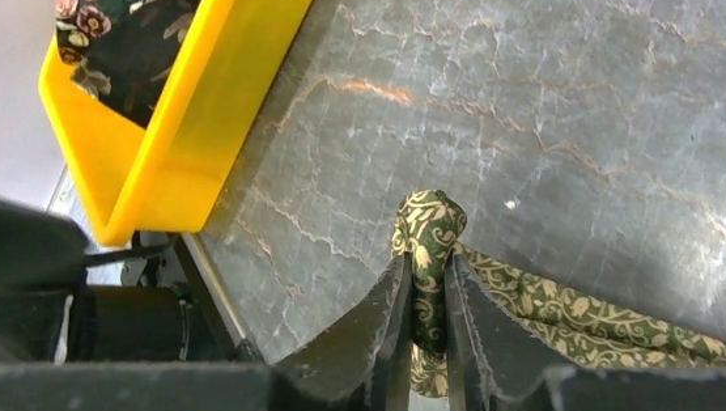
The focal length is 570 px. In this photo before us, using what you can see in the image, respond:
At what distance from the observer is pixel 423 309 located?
5.12 inches

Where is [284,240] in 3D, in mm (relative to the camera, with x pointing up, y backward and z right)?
(-20, -330, -43)

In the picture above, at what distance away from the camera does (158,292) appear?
365 mm

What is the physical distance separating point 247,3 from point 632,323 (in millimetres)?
254

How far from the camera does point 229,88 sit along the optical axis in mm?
344

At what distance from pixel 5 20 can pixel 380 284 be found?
1.710 feet

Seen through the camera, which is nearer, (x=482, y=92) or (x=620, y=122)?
(x=620, y=122)

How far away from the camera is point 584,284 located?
19.5 centimetres

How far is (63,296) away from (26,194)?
14.65 inches

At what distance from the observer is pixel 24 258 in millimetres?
182

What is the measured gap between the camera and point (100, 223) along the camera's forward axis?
0.364 metres

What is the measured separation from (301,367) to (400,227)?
0.222ft

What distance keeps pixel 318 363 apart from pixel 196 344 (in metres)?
0.298

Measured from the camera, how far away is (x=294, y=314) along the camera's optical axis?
0.313 m

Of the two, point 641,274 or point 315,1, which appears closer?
point 641,274

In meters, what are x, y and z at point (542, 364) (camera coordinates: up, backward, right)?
(-0.022, -0.076, 0.025)

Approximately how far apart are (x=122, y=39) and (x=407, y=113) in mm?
166

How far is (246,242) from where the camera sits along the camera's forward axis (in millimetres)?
357

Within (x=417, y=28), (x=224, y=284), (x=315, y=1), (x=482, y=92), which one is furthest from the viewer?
(x=224, y=284)

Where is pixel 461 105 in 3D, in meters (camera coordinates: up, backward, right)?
(0.045, -0.249, 0.044)

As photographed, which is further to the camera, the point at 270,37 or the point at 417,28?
the point at 270,37

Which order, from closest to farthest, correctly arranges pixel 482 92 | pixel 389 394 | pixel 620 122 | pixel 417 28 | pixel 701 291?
pixel 389 394, pixel 701 291, pixel 620 122, pixel 482 92, pixel 417 28

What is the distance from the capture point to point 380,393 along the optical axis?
7.4 cm
